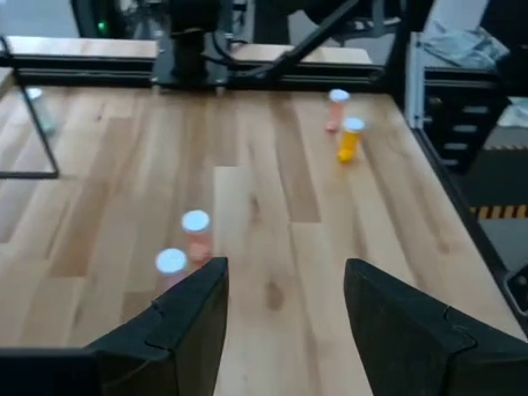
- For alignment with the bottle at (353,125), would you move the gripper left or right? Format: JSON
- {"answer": "right"}
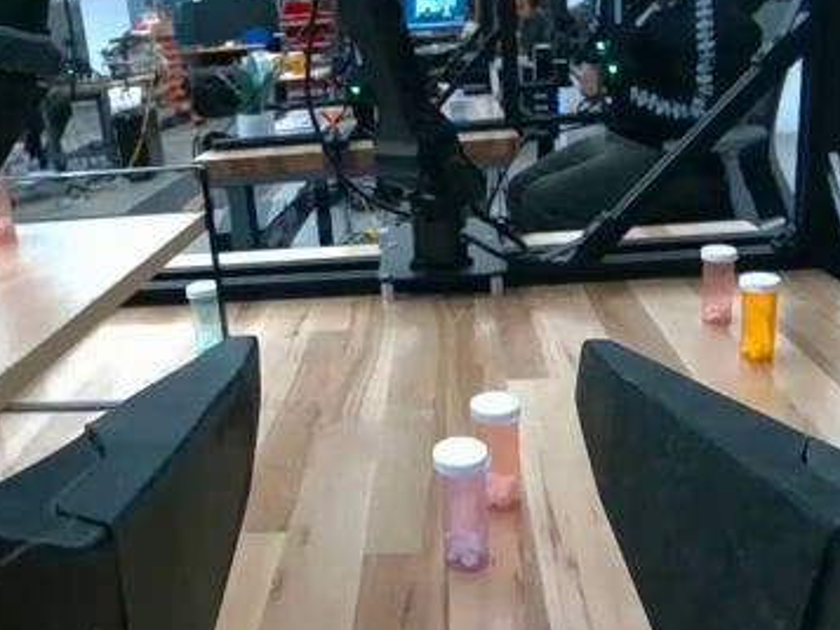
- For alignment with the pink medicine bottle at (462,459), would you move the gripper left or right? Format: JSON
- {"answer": "right"}
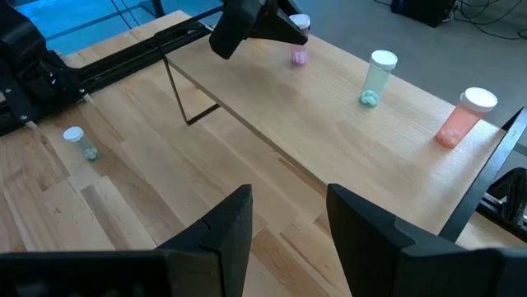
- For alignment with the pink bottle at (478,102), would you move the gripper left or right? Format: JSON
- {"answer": "right"}
